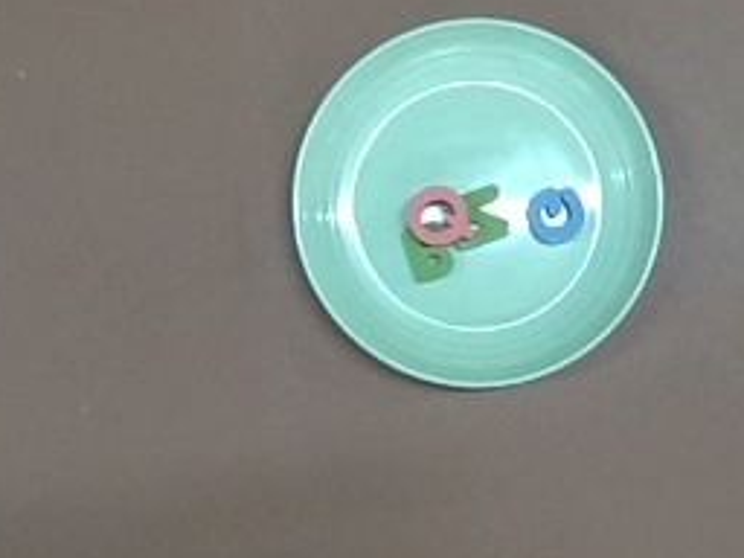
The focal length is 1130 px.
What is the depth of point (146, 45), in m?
0.630
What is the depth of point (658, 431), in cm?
61.6
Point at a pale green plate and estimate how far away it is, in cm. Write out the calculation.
Position in the image: (466, 106)
Opposite edges: (478, 18), (478, 387)
Span in pixels = 387 − 18 = 369 px
True span ≈ 19.9 cm
Depth = focal length × true span / span in pixels = 1130 × 19.9 / 369 = 60.9 cm
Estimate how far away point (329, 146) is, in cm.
61.0
